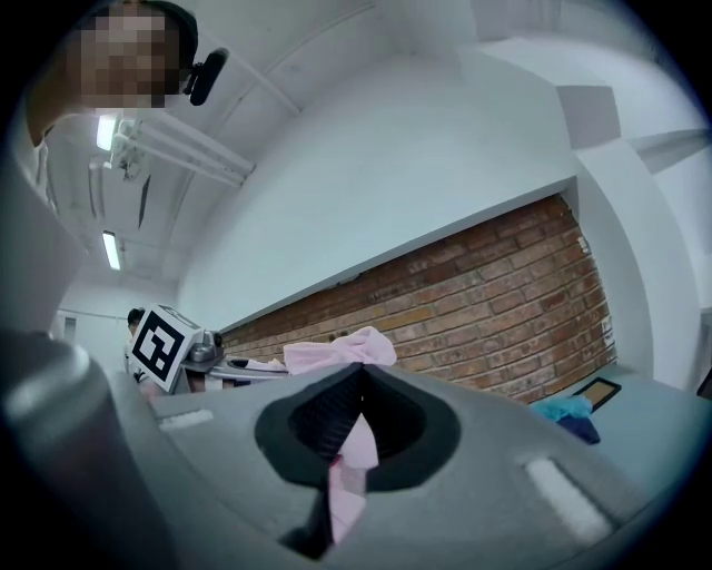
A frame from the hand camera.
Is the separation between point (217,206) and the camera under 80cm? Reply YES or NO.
NO.
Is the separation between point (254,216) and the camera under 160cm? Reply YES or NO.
YES.
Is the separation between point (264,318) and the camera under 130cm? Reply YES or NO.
YES.
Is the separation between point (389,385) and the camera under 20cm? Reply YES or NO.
YES.
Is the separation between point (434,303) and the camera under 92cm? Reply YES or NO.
YES.
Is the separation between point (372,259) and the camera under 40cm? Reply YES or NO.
NO.
